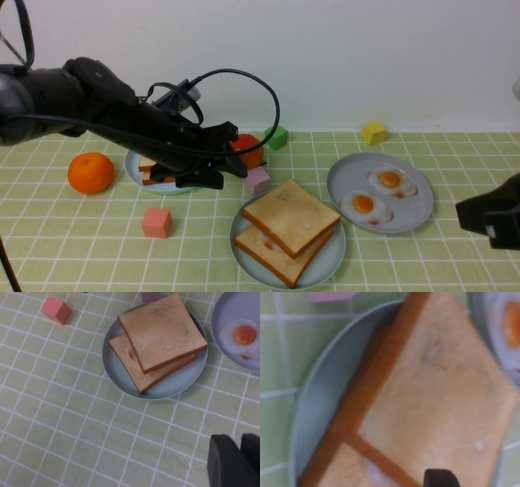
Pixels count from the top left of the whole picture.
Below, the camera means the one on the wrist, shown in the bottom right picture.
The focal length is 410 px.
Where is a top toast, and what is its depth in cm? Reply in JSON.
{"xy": [440, 384], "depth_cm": 22.5}
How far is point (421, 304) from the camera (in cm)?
21.8
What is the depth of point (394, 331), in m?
0.221
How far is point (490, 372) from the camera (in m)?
0.254
